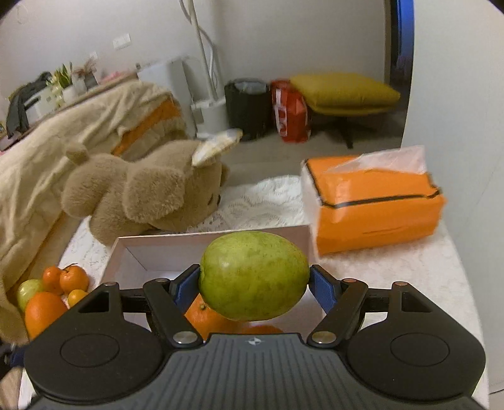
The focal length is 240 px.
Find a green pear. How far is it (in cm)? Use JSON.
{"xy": [253, 275], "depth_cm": 10.9}
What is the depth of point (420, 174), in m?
0.212
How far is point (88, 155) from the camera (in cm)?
25.4
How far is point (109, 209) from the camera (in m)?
0.248
